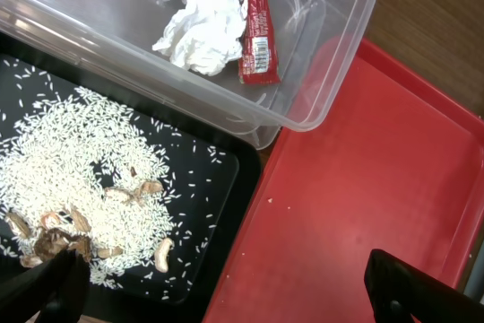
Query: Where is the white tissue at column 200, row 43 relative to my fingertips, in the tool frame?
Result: 2.4 cm left, 5.3 cm up and 21.1 cm forward
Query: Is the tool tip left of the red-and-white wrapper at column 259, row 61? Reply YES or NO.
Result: YES
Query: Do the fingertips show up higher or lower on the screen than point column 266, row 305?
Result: higher
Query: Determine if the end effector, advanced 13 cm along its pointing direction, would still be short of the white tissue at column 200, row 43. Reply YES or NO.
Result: YES
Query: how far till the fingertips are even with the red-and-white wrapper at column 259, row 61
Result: 22.5 cm
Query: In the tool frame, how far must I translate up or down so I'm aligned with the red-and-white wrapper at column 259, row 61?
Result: 3.6 cm up
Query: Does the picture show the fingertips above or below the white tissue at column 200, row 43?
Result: below
